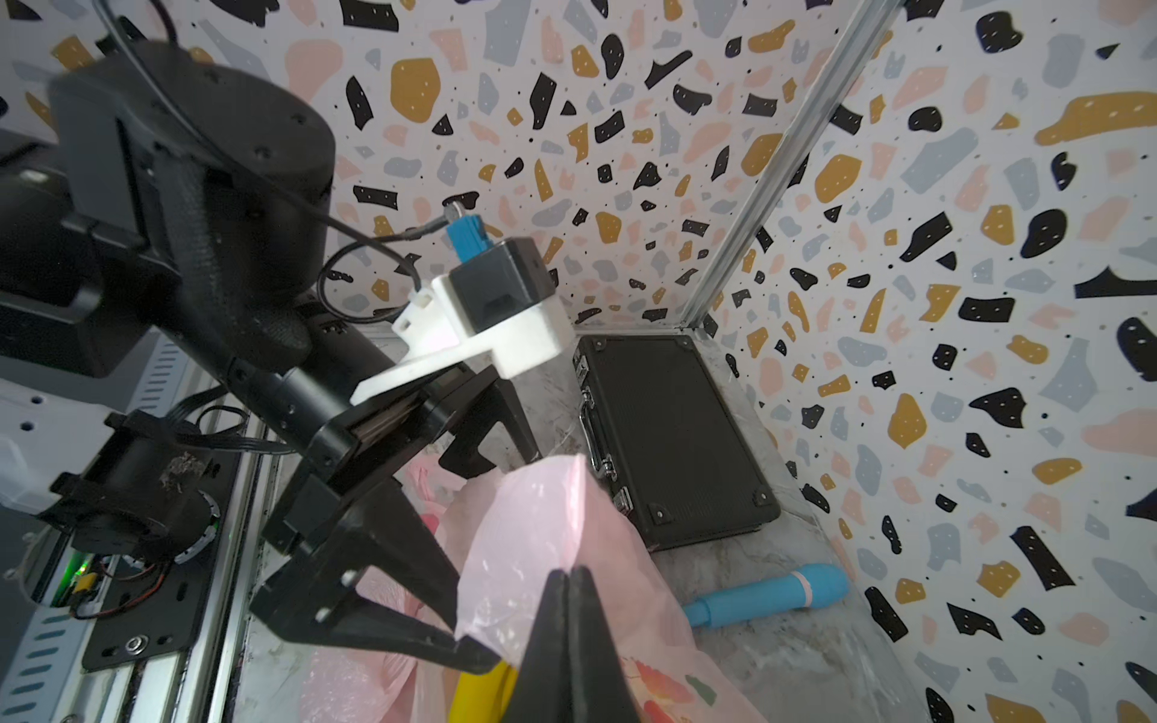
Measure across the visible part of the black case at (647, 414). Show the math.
Physical size ≈ 29.9 cm
Edges: (605, 335), (713, 538)
Size in the image = √((713 - 605)² + (538 - 335)²) = 230 px
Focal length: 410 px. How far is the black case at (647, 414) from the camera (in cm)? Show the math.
Distance = focal length · physical size / size in the image = 410 · 29.9 / 230 = 53.3 cm
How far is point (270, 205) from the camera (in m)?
0.138
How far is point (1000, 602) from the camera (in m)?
0.428
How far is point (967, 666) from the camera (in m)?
0.454
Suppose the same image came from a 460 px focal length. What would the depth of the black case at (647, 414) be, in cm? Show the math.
Distance = focal length · physical size / size in the image = 460 · 29.9 / 230 = 59.8 cm
